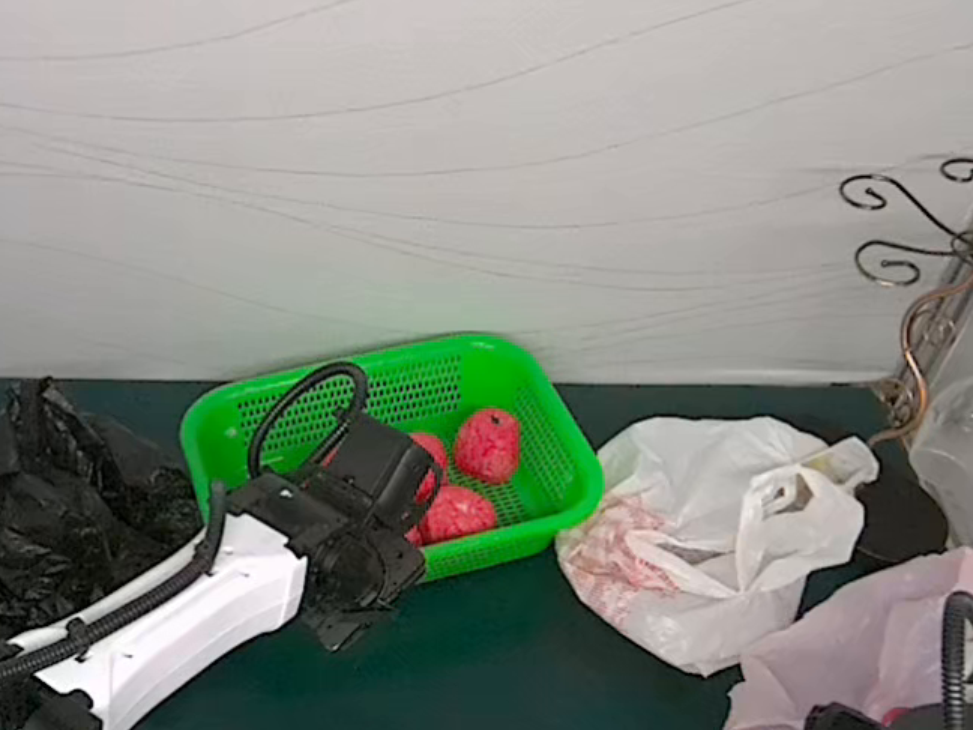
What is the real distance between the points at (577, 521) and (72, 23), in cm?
62.9
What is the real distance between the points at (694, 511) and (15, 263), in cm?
72.4
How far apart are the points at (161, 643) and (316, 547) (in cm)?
12.3
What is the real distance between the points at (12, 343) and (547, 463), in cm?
60.5
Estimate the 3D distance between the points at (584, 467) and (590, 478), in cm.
2.2
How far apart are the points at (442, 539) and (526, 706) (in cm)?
17.3
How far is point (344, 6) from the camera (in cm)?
94.0
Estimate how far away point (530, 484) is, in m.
1.144
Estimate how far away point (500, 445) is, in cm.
111.8
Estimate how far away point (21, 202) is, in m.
1.073
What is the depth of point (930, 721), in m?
0.562
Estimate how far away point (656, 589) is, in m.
1.002
